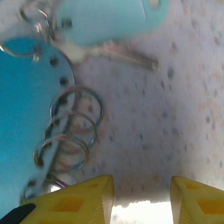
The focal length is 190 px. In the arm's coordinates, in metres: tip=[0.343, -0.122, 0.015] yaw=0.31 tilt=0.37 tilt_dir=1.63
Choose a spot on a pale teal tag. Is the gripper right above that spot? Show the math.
Pale teal tag: at (109, 16)
Spot straight below the gripper: (140, 181)
Error right in the image: about -0.015 m
Error up in the image: about 0.079 m
Image right, in the arm's axes = (cos(yaw), sin(yaw)) = (cos(0.31), sin(0.31)) = (0.952, 0.305)
Image up, in the arm's axes = (-sin(yaw), cos(yaw)) = (-0.305, 0.952)
Move = error right * image right + error up * image up = -0.015 * (0.952, 0.305) + 0.079 * (-0.305, 0.952) = (-0.038, 0.071) m
Goal = tip + move = (0.343, -0.122) + (-0.038, 0.071) = (0.305, -0.051) m
Distance to move = sqrt((-0.038)^2 + 0.071^2) = 0.081 m
Lined up (within 0.02 m)? 0.081 >= 0.02, so no
